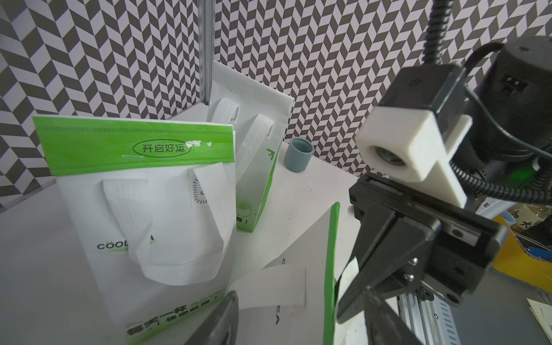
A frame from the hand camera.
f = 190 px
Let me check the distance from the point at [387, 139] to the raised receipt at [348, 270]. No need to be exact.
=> Roughly 8 cm.
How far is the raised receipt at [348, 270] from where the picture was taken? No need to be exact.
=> Roughly 13 cm.
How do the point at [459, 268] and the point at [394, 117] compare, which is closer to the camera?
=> The point at [394, 117], by the look of it.
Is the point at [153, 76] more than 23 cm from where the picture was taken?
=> Yes.
